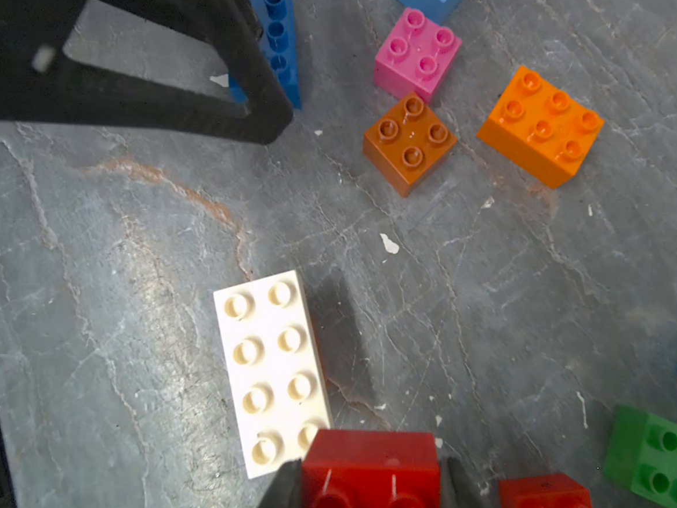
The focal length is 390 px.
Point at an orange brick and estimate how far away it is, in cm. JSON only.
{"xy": [543, 131], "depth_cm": 18.4}
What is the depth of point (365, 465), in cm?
8.9
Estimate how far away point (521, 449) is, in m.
0.180
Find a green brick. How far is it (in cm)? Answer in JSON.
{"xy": [663, 463], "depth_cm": 16.4}
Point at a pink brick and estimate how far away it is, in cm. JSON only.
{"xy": [415, 56], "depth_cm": 18.7}
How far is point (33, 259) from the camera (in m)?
0.181
